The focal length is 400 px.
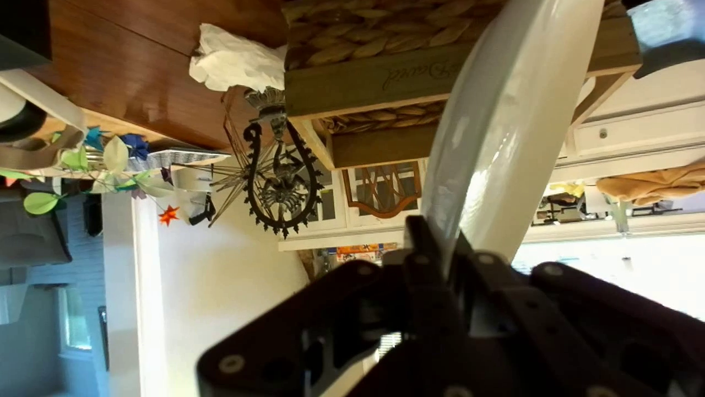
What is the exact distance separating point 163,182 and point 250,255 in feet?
5.557

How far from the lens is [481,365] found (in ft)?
0.251

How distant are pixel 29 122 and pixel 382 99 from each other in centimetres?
38.1

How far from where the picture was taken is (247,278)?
2421 millimetres

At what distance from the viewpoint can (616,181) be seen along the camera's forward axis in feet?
5.579

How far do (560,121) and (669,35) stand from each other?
0.459 meters

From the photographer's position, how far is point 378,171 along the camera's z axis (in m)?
2.073

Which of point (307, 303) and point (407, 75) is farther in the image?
point (407, 75)

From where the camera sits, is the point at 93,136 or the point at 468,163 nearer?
the point at 468,163

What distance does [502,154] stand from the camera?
17.6 centimetres

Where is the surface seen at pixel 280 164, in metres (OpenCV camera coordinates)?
(-0.115, -0.055, 0.619)

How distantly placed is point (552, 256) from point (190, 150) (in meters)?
2.037

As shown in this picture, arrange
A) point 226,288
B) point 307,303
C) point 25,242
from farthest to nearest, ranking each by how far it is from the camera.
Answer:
point 25,242 > point 226,288 > point 307,303

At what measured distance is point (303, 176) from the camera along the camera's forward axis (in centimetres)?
60.9

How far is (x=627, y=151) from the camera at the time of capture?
64.58 inches

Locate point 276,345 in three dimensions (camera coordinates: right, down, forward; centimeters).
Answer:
(-1.8, 3.2, 8.9)

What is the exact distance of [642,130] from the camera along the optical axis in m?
1.563

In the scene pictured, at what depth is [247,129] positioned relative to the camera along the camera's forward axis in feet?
2.065

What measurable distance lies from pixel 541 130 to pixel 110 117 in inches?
27.58

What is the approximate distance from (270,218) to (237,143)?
0.472 feet

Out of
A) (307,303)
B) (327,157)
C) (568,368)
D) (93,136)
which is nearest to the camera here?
(568,368)

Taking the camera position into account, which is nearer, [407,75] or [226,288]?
[407,75]

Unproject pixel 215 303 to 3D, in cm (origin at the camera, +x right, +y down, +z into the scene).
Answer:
(-76.2, 56.2, 219.8)
